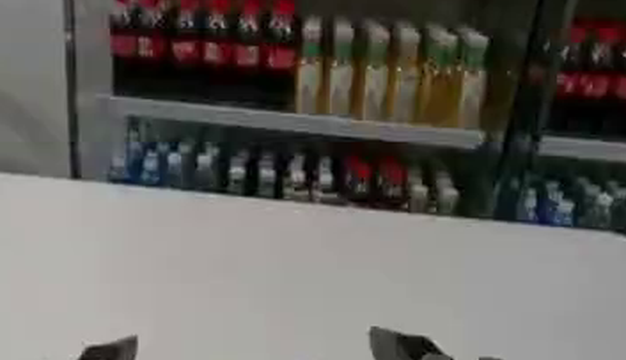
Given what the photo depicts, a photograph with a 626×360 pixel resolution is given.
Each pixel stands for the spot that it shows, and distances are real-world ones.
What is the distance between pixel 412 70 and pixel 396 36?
0.082 m

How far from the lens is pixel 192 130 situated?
1.576m

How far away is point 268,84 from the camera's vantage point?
4.518ft

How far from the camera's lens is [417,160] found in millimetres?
1582

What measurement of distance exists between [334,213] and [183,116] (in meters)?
0.800

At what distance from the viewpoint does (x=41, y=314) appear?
39.8cm

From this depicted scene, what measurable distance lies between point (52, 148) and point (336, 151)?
41.69 inches

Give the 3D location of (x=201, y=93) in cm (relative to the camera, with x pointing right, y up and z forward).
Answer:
(-26.5, 20.3, 137.8)

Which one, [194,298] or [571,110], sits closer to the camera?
[194,298]

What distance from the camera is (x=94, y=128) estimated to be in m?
1.342

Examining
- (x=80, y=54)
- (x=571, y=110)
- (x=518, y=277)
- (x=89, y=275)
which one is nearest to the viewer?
(x=89, y=275)

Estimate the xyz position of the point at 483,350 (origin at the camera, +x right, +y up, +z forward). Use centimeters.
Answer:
(12.0, -12.1, 42.5)

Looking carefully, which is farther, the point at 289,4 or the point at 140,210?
the point at 289,4

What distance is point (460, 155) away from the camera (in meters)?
1.531

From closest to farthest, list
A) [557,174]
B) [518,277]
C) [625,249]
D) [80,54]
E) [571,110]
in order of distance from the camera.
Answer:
[518,277] → [625,249] → [80,54] → [571,110] → [557,174]

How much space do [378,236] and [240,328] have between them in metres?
0.219

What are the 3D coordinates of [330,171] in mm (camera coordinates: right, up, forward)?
(39, 20, 1478)

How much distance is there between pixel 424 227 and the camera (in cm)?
63.2

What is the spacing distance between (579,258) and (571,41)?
881mm

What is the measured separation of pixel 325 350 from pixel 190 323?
9.8 cm

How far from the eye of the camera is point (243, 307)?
1.444 ft

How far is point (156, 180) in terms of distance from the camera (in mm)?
1414
